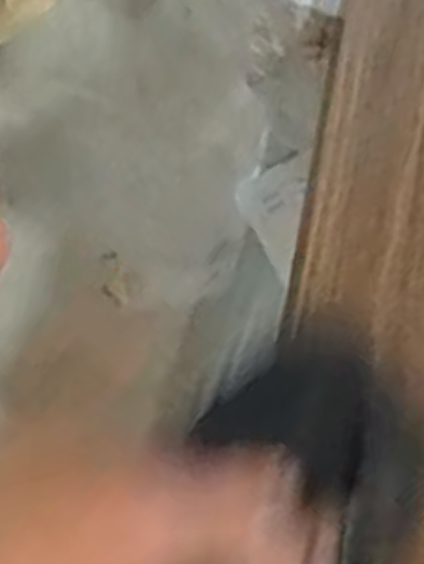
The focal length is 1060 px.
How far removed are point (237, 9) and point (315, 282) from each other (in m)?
1.281

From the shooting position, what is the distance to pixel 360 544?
295mm

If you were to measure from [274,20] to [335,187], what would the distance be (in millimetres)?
147

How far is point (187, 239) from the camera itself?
1411mm

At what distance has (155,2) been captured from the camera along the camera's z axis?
5.261 ft

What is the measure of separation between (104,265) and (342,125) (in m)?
0.992

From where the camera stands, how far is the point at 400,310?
357 mm

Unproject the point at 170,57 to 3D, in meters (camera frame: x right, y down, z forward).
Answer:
(-0.061, -0.337, 1.573)

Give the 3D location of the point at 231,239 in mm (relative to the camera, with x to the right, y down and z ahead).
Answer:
(25, -57, 1408)

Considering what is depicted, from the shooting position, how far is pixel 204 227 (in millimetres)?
1418

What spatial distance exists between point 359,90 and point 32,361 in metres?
0.904

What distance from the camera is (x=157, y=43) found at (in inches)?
62.26

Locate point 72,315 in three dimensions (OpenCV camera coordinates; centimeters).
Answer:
(-17.4, 4.1, 131.3)

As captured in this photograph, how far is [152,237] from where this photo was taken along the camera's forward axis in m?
1.411

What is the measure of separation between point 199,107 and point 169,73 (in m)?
0.082

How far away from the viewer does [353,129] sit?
15.45 inches

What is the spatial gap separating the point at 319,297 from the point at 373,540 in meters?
0.090

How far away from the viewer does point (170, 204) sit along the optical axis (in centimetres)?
144.2
